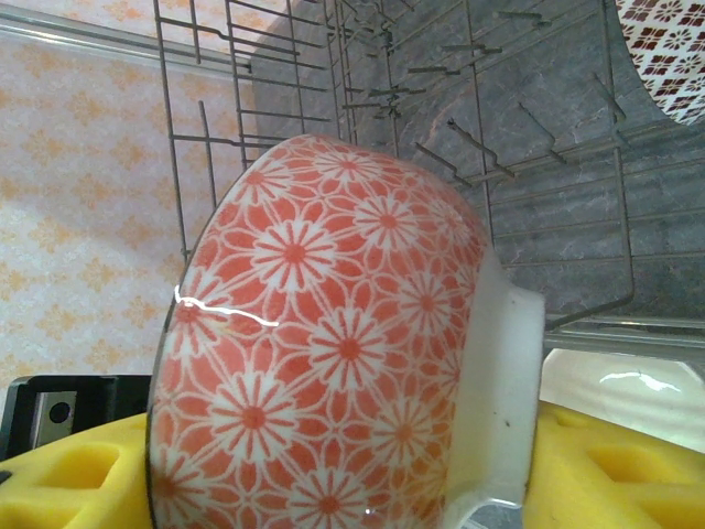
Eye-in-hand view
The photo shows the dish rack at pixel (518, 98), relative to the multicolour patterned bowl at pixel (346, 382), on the right.
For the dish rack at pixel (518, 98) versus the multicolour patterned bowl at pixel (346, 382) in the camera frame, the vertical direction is up.
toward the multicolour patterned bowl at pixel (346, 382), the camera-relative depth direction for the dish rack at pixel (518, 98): closer
